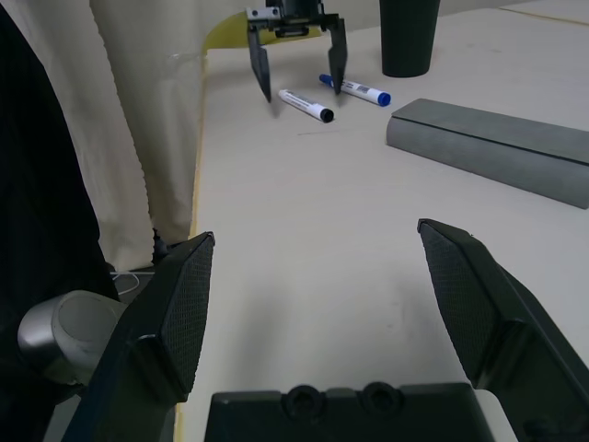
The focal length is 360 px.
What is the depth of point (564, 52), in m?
0.478
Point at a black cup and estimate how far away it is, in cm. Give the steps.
Location: (409, 36)
Endpoints: (381, 39), (433, 39)
Apparent span = 433 − 381 = 52 px
Actual span ≈ 6.5 cm
Depth = focal length × actual span / apparent span = 360 × 6.5 / 52 = 45.0 cm
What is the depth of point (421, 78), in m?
0.470
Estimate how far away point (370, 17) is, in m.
1.100
